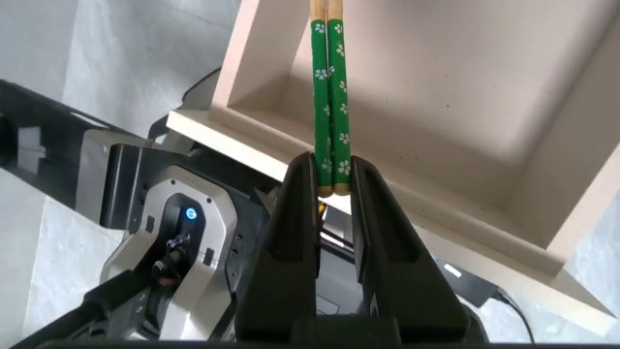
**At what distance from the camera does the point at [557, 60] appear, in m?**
0.362 m from the camera.

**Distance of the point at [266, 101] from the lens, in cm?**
Depth: 42.0 cm.

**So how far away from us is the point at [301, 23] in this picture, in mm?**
That's 419 mm.

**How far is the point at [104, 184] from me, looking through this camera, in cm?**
About 46.6 cm.

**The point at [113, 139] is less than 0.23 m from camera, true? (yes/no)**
no

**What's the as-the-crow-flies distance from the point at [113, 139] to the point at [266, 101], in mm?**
Around 231 mm.

